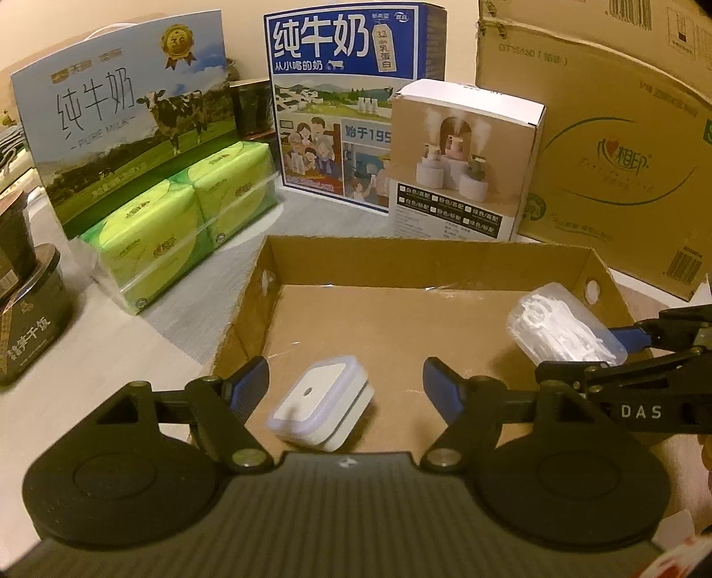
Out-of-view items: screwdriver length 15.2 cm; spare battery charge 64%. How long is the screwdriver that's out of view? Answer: The screwdriver is 15.2 cm long.
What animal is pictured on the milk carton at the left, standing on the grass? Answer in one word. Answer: Cow
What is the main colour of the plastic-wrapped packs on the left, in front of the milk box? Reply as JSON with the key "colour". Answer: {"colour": "green"}
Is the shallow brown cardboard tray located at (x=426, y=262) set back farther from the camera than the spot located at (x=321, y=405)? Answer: yep
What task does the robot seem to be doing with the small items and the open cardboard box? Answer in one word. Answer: Packing
